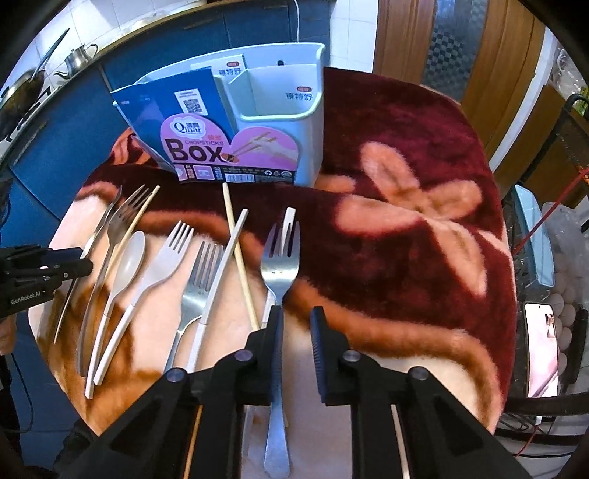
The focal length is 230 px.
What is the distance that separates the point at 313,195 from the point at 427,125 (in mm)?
203

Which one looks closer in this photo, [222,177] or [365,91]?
[222,177]

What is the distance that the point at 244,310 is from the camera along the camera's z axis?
142 millimetres

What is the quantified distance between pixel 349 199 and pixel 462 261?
10.6 cm

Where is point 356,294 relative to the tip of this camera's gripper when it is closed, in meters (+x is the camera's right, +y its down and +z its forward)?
(0.038, -0.011, 0.012)

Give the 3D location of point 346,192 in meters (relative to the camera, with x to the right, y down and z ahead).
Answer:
(0.047, -0.058, 0.198)

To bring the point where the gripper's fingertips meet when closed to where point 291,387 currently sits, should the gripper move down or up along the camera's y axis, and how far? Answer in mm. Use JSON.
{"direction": "down", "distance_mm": 43}

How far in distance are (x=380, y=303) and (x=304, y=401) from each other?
78 mm

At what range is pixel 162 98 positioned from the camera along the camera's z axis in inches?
4.24

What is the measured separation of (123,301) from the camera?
0.489ft

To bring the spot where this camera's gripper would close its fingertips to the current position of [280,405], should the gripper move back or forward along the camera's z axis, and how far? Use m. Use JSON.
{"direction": "back", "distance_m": 0.020}

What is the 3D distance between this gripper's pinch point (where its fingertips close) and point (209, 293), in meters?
0.063

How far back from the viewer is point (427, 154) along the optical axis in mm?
196

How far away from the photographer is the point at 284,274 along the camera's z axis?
135mm

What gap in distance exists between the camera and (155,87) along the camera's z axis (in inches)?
3.89

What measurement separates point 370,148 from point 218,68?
16.7 cm

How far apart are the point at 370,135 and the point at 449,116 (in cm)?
17.2

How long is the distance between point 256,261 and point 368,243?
80 mm

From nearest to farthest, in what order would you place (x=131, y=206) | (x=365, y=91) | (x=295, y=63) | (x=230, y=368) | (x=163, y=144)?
(x=230, y=368), (x=295, y=63), (x=163, y=144), (x=131, y=206), (x=365, y=91)

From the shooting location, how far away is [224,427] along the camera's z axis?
0.045 m

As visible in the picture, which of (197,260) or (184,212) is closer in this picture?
(197,260)

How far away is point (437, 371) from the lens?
0.373 feet

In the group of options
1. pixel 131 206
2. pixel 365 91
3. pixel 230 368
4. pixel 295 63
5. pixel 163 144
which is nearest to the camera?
pixel 230 368

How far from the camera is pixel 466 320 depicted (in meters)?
0.125

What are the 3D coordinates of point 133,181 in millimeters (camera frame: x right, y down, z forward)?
(-192, -88, 207)

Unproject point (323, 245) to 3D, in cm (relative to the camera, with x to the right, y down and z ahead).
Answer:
(2.0, -0.7, 15.8)

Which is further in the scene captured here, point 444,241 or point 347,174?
point 347,174
